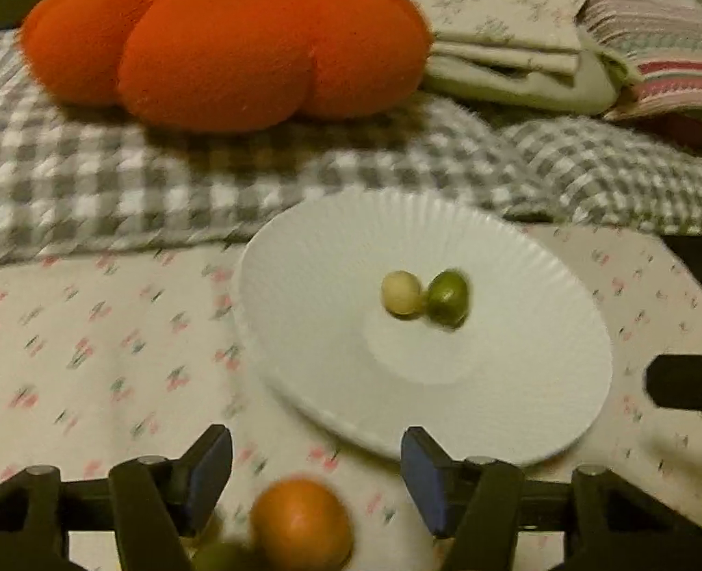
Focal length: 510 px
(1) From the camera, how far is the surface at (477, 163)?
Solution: Maybe 41.3 cm.
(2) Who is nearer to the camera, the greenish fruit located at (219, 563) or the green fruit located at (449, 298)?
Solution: The greenish fruit.
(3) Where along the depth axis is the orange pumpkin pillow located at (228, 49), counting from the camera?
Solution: 28.8 cm from the camera.
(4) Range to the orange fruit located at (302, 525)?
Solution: It's about 17.2 cm away.
